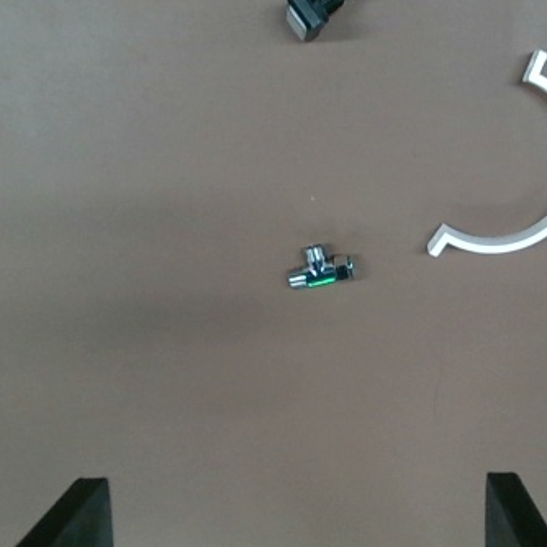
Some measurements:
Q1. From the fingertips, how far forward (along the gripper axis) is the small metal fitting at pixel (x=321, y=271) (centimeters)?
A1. 41.6 cm ahead.

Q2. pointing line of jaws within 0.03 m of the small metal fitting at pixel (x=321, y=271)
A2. Yes

